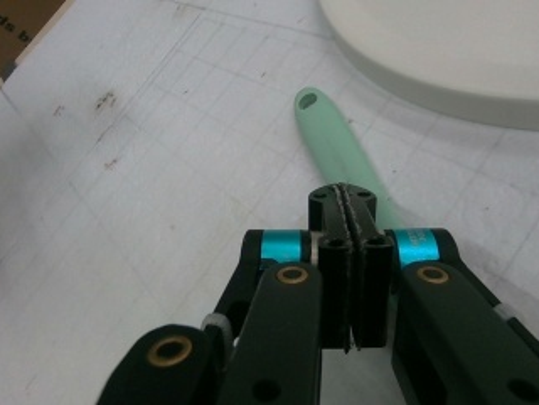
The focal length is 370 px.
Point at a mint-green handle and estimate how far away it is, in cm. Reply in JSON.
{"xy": [332, 144], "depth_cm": 12.6}
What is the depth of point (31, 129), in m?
0.255
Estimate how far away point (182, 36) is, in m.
0.213
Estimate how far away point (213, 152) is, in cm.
15.7
